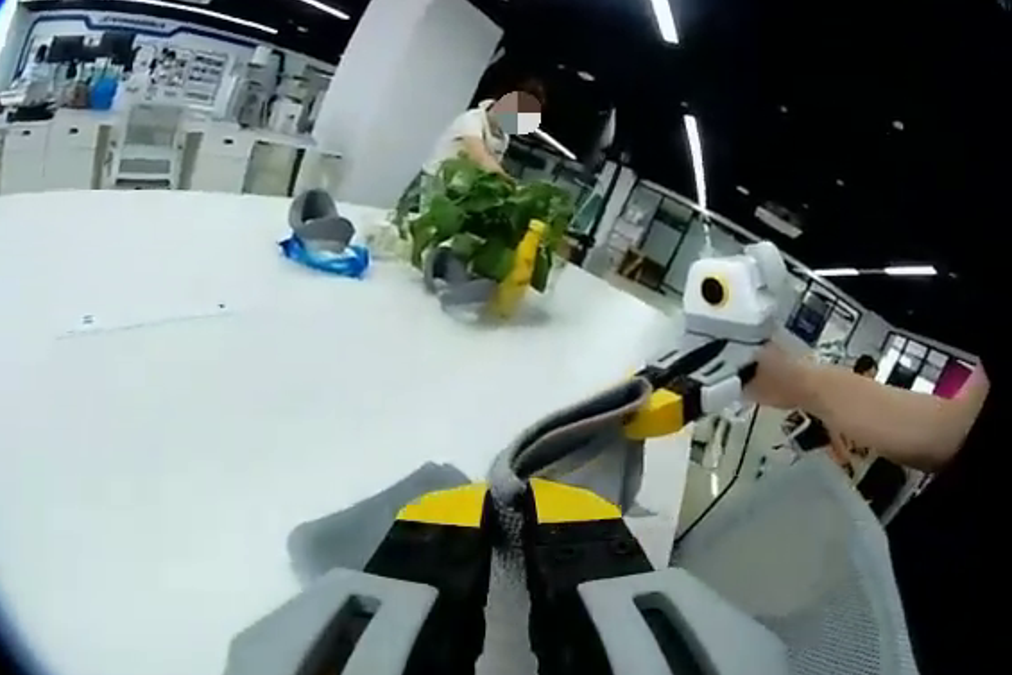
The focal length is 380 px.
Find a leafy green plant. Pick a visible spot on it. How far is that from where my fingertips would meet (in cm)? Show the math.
Where the fingertips would meet: at (514, 455), depth ≈ 12.4 cm
Leafy green plant: at (477, 213), depth ≈ 72.0 cm
Forward = object depth - fingertip depth = 72.0 - 12.4 = 59.6 cm
Right of the fingertips ≈ -8.4 cm
Down from the fingertips ≈ -23.7 cm
Straight-line distance = √(forward² + right² + down²) = √(59.6² + (-8.4)² + (-23.7)²) = 64.7 cm
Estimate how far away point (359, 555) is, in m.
0.208
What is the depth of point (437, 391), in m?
0.452
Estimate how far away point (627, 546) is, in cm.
6.6
